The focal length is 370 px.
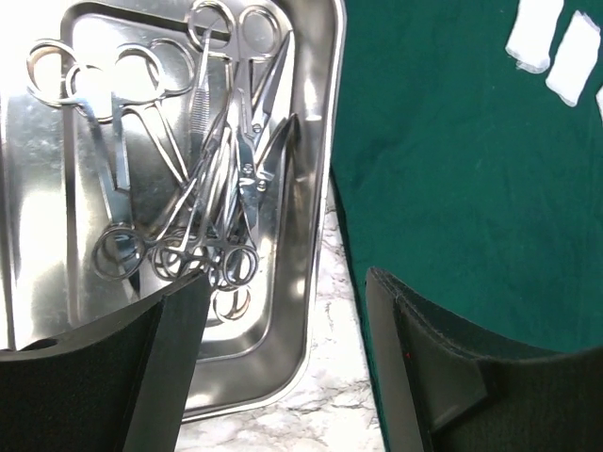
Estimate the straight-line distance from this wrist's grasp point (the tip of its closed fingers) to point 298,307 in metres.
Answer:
0.078

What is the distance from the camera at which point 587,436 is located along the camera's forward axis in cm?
4.1

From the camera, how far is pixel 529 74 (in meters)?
0.308

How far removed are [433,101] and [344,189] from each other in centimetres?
9.7

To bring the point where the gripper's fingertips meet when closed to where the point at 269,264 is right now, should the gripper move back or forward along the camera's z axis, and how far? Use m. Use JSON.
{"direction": "forward", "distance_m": 0.097}

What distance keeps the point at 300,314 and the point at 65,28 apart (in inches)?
7.37

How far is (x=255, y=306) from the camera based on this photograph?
24.8 cm

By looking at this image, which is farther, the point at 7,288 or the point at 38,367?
the point at 7,288

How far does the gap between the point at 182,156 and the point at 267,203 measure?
0.058 m

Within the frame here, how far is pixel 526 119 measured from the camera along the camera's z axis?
12.60 inches

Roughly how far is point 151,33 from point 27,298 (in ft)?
0.494

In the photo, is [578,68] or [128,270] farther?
[578,68]

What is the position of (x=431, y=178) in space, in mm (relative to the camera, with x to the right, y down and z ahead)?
(98, -41, 286)

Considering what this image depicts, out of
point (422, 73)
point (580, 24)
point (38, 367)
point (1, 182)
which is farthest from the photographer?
point (580, 24)

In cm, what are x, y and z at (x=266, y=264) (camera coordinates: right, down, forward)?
(-2.6, 2.2, 24.5)

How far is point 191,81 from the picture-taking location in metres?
0.200

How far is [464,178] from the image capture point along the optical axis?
0.991ft

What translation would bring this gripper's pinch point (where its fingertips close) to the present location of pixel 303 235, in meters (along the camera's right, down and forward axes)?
(0.006, -0.016, 0.066)

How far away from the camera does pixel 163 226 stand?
0.210 meters

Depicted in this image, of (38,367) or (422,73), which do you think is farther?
(422,73)

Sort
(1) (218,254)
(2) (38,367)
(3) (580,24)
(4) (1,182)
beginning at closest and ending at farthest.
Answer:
(2) (38,367), (4) (1,182), (1) (218,254), (3) (580,24)

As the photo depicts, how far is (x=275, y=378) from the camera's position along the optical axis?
0.730ft

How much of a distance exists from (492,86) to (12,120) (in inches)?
12.50

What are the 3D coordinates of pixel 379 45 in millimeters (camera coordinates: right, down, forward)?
(48, -120, 238)

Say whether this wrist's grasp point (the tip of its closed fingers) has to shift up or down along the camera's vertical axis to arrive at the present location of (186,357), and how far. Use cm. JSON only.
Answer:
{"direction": "down", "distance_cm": 2.3}

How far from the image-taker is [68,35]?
6.77 inches

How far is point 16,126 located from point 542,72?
379 mm
